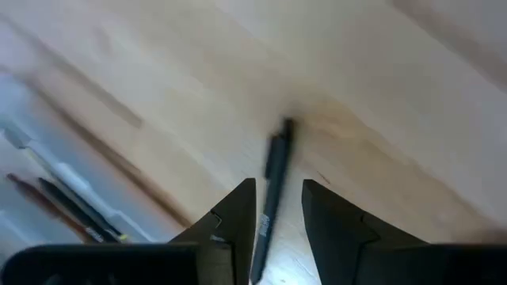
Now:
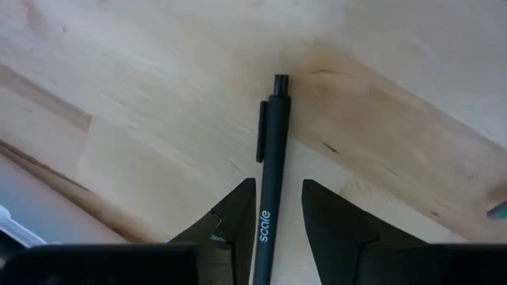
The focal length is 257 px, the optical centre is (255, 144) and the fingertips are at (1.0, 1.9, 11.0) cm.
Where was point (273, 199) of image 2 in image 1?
[272, 207]
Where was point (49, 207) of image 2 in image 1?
[111, 179]
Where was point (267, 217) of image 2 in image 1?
[266, 220]
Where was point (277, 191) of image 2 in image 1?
[277, 202]
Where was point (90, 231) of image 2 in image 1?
[138, 200]
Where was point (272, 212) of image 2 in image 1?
[271, 217]
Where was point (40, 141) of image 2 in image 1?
[106, 130]
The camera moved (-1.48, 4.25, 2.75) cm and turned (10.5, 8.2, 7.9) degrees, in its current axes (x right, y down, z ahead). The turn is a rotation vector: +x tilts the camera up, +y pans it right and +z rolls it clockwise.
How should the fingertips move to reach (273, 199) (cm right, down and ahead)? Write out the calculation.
Same point in image 1: (272, 207)
Lens distortion: small
With the camera's turn undone = (272, 207) rotated by (-10.5, -8.2, -7.9) degrees = (248, 259)
Shift in y = 259 - 199 = 60 px
Pixels from centre = 259 - 144 = 115 px
Depth = (focal length * move down - pixels from centre * move ahead) / shift = (257 * 4.25 - 115 * 2.75) / 60 = (1092.25 - 316.25) / 60 = 776 / 60 = 12.9 cm
Right of the camera = (x - centre x) * depth / focal length = (273 - 255) * 12.9 / 257 = 0.9 cm
Down from the camera = (y - centre y) * depth / focal length = (199 - 144) * 12.9 / 257 = 2.8 cm
From the fingertips = (right, down, depth) - fingertips = (0.9, 2.8, 12.9) - (1.0, 1.9, 11.0) = (-0.1, 0.9, 1.9) cm
Between the fingers? no
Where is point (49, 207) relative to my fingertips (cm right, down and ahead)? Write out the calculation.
Same point in image 1: (111, 179)
Lens distortion: small
With the camera's turn undone = (111, 179) rotated by (-10.5, -8.2, -7.9) degrees = (59, 261)
Shift in y = 261 - 207 = 54 px
Pixels from centre = 261 - 144 = 117 px
Depth = (focal length * move down - pixels from centre * move ahead) / shift = (257 * 4.25 - 117 * 2.75) / 54 = (1092.25 - 321.75) / 54 = 770.5 / 54 = 14.3 cm
Right of the camera = (x - centre x) * depth / focal length = (49 - 255) * 14.3 / 257 = -11.5 cm
Down from the camera = (y - centre y) * depth / focal length = (207 - 144) * 14.3 / 257 = 3.5 cm
From the fingertips = (right, down, depth) - fingertips = (-11.5, 3.5, 14.3) - (1.0, 1.9, 11.0) = (-12.5, 1.6, 3.3) cm
Between the fingers? no
